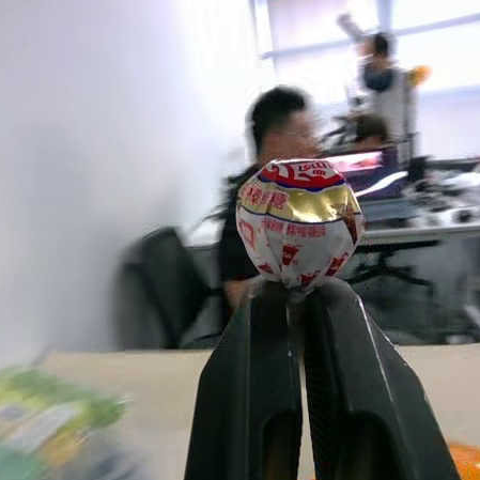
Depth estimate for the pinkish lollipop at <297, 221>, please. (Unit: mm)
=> 82 millimetres
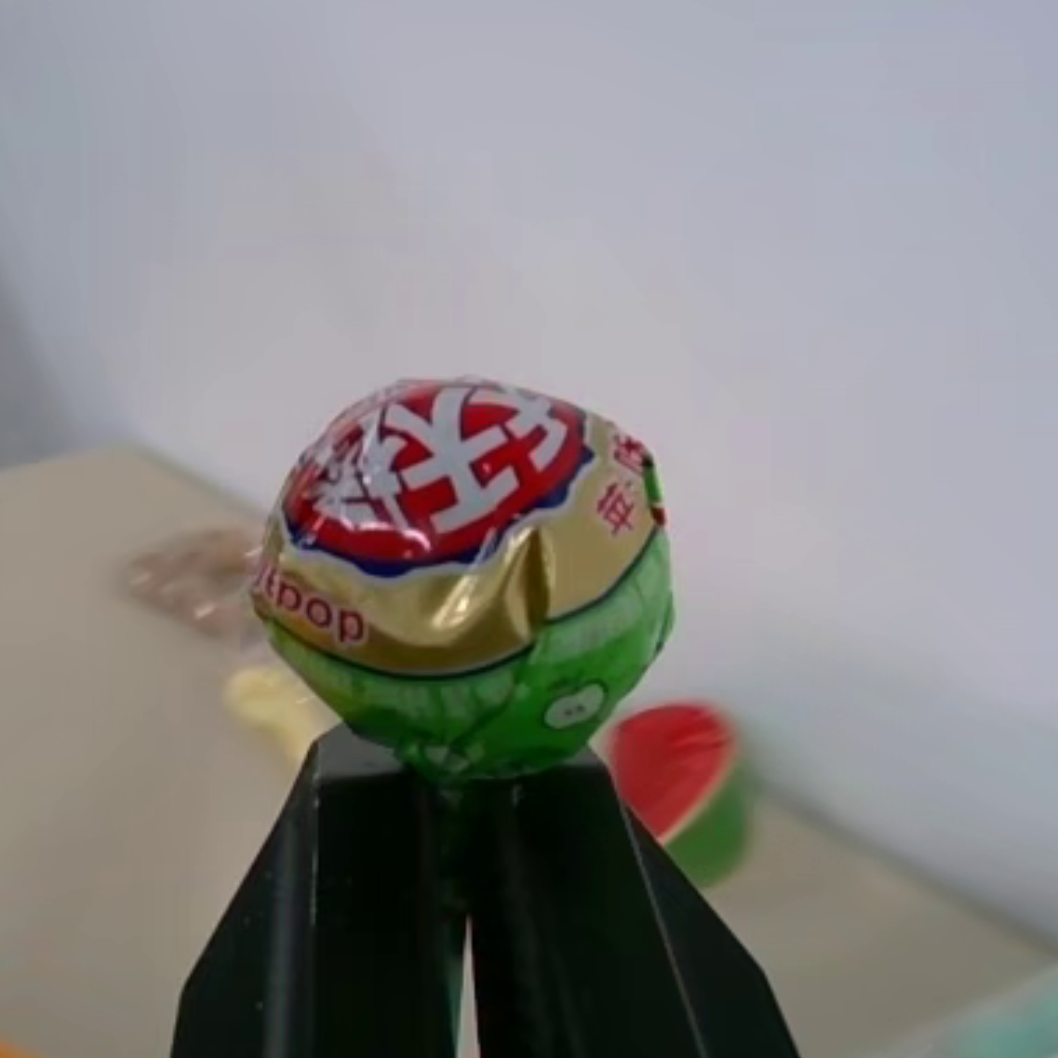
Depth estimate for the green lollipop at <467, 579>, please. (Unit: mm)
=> 67 millimetres
